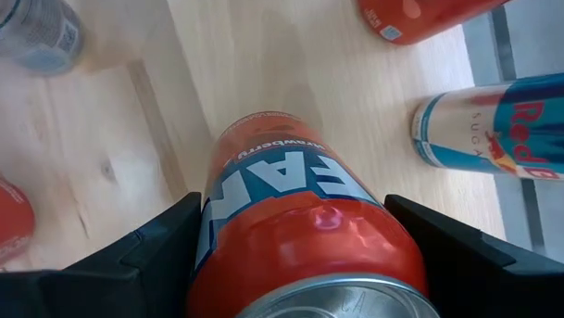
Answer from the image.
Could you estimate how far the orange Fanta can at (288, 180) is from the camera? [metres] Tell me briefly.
0.078 m from the camera.
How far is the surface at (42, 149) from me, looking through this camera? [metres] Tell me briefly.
Around 0.199 m.
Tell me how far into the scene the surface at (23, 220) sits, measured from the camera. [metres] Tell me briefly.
The surface at (23, 220) sits about 0.184 m away.
